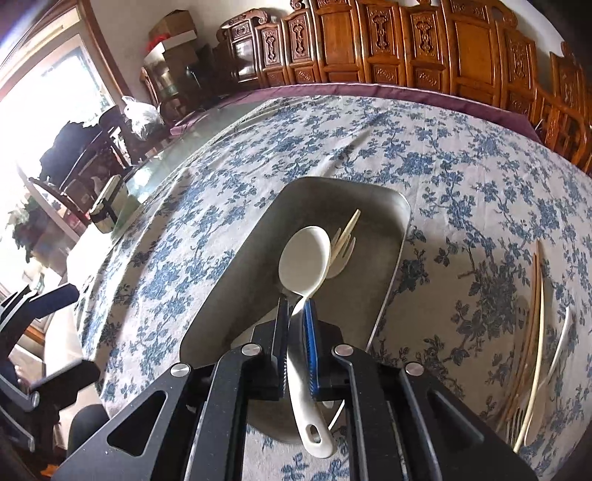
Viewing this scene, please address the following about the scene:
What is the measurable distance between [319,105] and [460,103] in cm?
66.5

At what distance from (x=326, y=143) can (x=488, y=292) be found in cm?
32.1

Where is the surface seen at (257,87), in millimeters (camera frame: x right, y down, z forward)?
(-258, -1116, 1264)

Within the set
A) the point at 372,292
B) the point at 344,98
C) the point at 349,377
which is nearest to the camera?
the point at 349,377

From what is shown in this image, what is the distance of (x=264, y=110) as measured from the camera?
0.536 metres

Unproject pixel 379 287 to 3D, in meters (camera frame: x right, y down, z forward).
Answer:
(0.074, 0.033, 0.189)

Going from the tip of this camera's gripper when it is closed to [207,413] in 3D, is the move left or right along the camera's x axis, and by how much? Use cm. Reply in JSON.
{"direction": "left", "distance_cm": 2.5}

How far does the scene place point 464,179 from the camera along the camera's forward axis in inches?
9.28

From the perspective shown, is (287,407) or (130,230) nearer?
(287,407)

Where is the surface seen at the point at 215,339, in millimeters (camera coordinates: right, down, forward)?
(-67, 76, 173)

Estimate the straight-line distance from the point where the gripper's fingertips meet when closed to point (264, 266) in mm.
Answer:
92

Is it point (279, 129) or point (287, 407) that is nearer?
point (287, 407)

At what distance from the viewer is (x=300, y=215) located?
0.239 metres

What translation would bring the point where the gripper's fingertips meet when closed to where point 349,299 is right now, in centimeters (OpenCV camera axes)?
(4.6, 0.6, 6.1)

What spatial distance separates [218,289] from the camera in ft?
0.559

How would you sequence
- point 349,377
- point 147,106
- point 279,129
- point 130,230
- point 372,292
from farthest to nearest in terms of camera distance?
point 147,106
point 279,129
point 130,230
point 372,292
point 349,377

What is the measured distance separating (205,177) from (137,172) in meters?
0.415

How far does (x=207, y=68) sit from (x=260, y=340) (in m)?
1.929

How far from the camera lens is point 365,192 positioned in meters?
0.195

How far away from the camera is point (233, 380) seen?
0.062 m

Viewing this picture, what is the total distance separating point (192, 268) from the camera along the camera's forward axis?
0.261 metres

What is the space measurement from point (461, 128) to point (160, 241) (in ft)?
1.905

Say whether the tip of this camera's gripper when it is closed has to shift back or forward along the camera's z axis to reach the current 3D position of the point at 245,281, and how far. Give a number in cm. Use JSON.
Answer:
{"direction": "forward", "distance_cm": 6.7}

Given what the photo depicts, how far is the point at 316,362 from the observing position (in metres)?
0.075

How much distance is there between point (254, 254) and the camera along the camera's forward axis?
198 millimetres

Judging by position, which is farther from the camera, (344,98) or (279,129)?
(344,98)

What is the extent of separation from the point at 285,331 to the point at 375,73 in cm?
125.4
